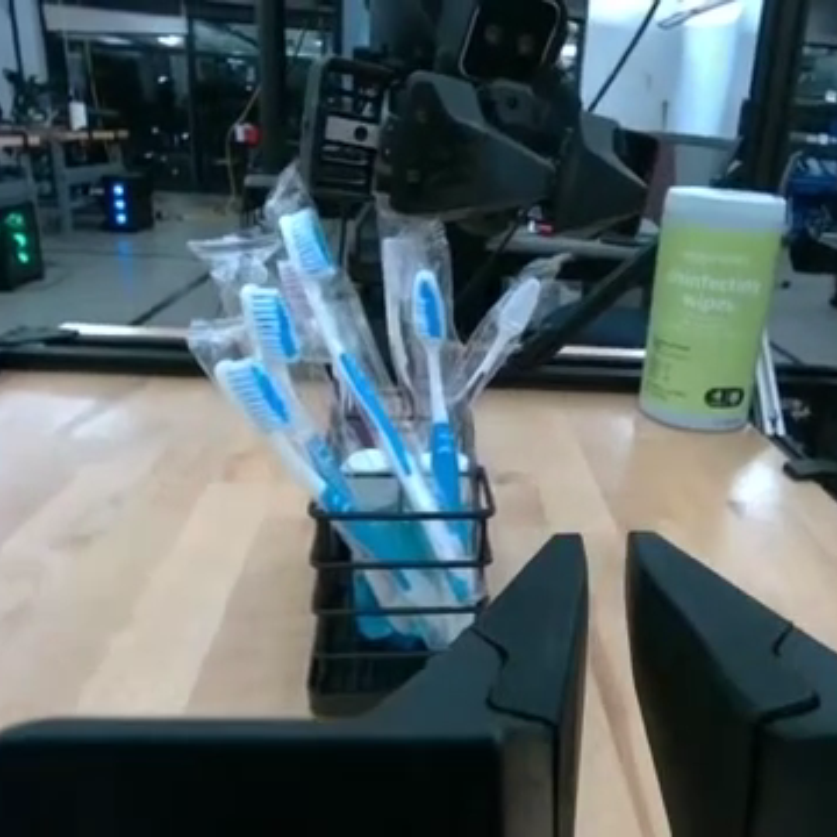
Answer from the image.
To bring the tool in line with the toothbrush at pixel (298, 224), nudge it left.
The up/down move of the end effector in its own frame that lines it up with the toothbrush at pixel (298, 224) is 29 millimetres up.
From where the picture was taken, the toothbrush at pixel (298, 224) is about 295 millimetres away.
